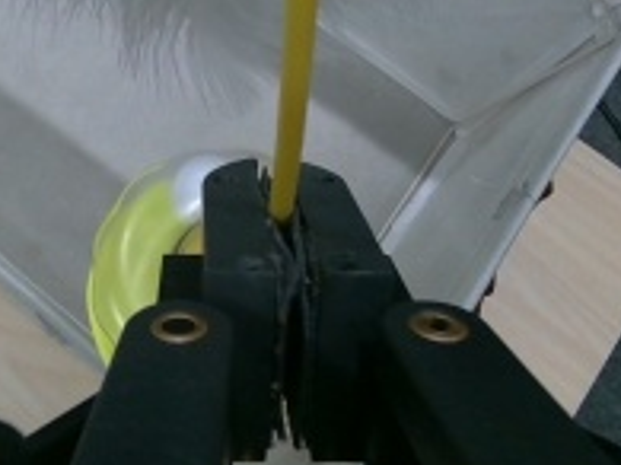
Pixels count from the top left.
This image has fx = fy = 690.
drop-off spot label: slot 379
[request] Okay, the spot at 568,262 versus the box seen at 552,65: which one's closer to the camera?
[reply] The box seen at 552,65
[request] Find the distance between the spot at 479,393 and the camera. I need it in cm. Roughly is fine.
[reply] 7 cm
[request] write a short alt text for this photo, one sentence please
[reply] a black gripper holds a thin stick above a gray bin with a round dish in it.
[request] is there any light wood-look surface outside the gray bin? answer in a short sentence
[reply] yes, there's a pale wood-look surface outside the bin.
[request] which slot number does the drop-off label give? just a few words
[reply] slot 379
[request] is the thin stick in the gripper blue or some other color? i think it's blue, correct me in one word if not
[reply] yellow
